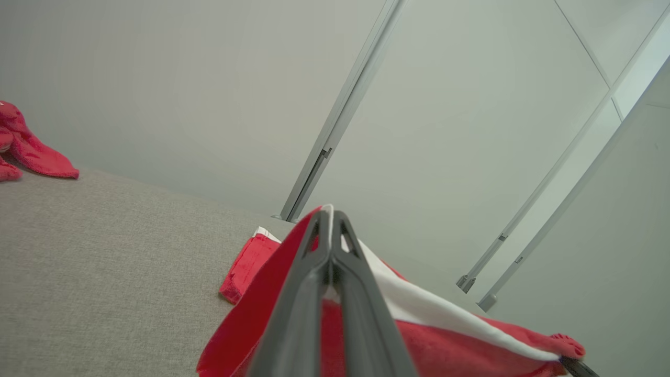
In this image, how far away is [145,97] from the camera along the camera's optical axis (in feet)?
1.80

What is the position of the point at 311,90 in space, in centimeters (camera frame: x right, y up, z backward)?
(-6.0, 23.4, -66.3)

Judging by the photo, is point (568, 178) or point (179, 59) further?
point (568, 178)

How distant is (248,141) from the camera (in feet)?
2.18

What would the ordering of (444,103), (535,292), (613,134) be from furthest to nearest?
1. (535,292)
2. (613,134)
3. (444,103)

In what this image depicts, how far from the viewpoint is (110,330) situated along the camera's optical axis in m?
0.18

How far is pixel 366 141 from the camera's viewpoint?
30.83 inches

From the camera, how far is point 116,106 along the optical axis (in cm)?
53.6

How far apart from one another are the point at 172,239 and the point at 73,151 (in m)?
0.47

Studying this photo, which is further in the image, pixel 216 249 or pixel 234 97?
pixel 234 97

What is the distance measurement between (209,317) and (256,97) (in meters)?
0.52

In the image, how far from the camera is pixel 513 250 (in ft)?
4.02

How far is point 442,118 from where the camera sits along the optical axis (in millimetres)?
832

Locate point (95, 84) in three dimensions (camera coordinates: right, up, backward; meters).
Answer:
(-0.491, 0.201, -0.508)

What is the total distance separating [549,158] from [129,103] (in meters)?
1.46

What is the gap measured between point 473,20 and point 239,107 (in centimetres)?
70.0

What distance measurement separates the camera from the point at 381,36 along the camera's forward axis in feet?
2.19

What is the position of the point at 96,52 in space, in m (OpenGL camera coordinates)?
(-0.473, 0.258, -0.488)

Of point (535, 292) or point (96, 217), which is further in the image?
point (535, 292)

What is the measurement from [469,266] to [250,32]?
127.0 centimetres

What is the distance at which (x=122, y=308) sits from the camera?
0.646ft

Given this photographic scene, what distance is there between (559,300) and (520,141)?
2.890 feet

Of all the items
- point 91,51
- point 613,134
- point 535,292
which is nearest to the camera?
point 91,51
